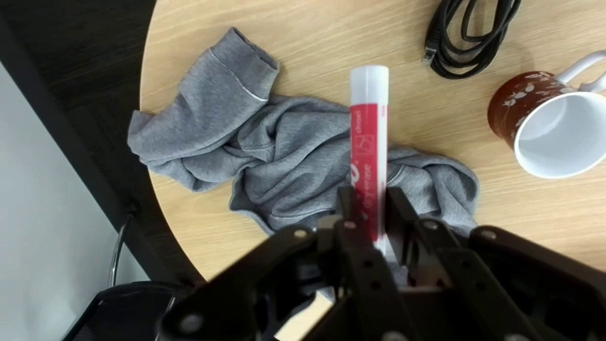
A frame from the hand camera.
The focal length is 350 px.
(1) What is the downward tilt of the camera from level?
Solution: 62 deg.
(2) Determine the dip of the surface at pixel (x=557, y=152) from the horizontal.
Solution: 84 deg.
